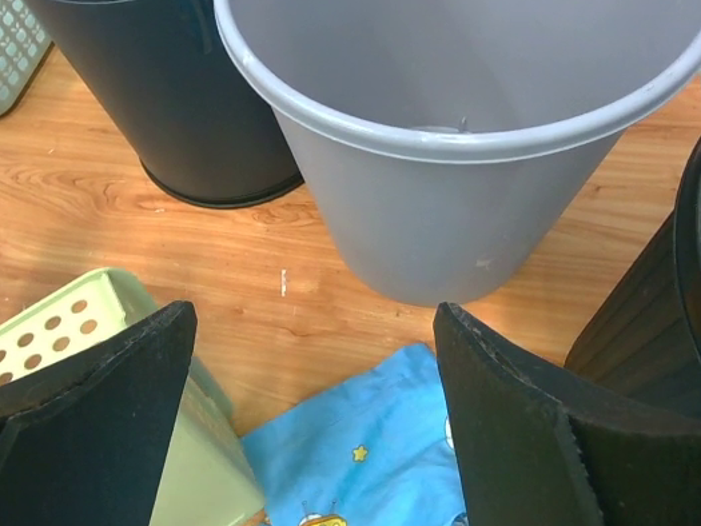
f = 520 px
1. Is the spot at pixel 168,144 more in the foreground than the spot at pixel 287,95? Answer yes or no.
No
2. Say the depth of the spot at pixel 665,108. Answer in a sentence.
The spot at pixel 665,108 lies at roughly 51.3 cm from the camera.
3. Could you estimate how far the spot at pixel 584,260 is from the camera? Answer in a sentence.
The camera is separated from the spot at pixel 584,260 by 45.8 cm.
4. distance camera the spot at pixel 323,116
Answer in a sentence.
The camera depth at the spot at pixel 323,116 is 20.7 cm.
5. Range to the spot at pixel 337,325? Answer in a sentence.
The estimated depth of the spot at pixel 337,325 from the camera is 45.5 cm.
6. How far is the spot at pixel 152,174 from where the picture was taken? Answer in a sentence.
The picture puts the spot at pixel 152,174 at a depth of 51.7 cm.
7. what is distance between the spot at pixel 337,325 and the spot at pixel 152,174
Answer in a sentence.
The segment joining the spot at pixel 337,325 and the spot at pixel 152,174 has a length of 24.5 cm.
